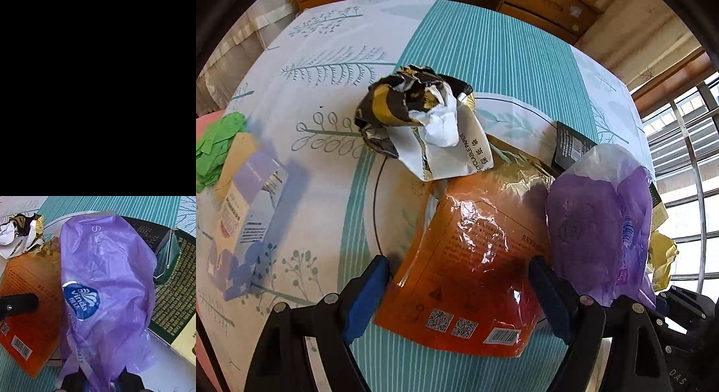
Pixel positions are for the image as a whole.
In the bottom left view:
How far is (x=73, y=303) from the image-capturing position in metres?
0.10

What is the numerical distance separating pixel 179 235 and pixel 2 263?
26.4 cm

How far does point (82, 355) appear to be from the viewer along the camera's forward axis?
9.6cm

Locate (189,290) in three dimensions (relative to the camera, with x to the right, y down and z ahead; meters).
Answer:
(0.071, -0.004, 0.125)

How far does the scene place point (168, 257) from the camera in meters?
0.12

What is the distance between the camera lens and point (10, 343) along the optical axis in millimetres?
182

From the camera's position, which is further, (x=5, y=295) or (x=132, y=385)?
(x=5, y=295)

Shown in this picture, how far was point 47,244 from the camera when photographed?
0.673 feet

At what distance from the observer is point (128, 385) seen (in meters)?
0.09

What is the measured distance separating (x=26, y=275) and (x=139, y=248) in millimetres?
127

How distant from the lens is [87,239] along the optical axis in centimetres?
11.3

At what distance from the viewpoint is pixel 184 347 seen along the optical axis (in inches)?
4.14

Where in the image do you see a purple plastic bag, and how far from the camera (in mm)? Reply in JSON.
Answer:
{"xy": [104, 293], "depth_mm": 103}

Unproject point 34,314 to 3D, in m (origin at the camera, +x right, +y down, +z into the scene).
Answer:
(-0.067, 0.021, 0.178)

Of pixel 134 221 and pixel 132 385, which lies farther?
pixel 134 221

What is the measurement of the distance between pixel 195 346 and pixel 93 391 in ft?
0.24

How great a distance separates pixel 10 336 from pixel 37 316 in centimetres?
4.5

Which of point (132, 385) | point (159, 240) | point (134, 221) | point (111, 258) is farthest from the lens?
point (134, 221)
